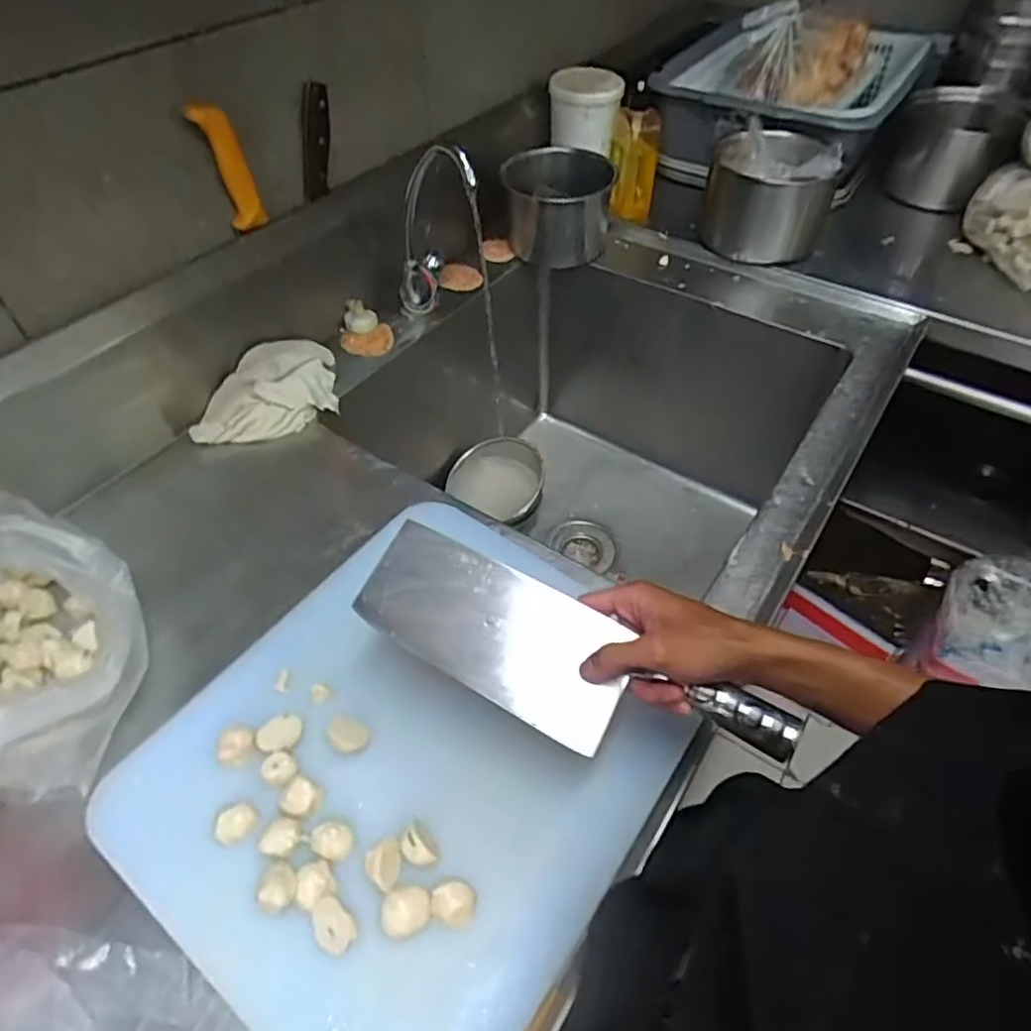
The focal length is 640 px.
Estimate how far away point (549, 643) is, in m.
0.450
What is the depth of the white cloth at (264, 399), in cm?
78.1
